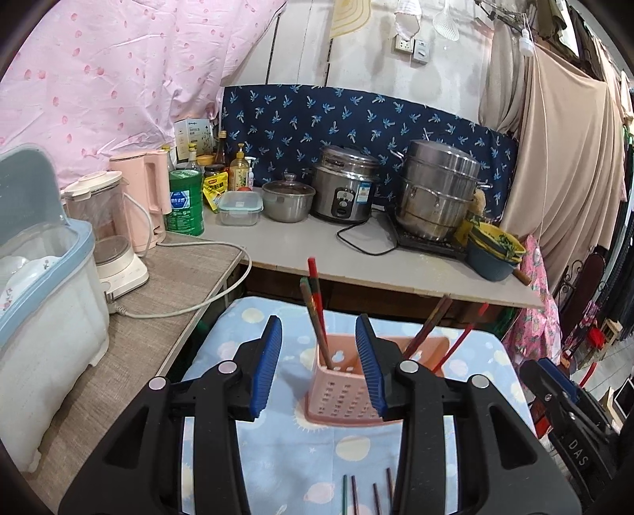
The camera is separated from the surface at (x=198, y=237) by 0.66 metres.
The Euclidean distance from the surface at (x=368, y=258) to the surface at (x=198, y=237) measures 0.50 metres.
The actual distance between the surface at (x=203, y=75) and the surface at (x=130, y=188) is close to 0.61 metres.
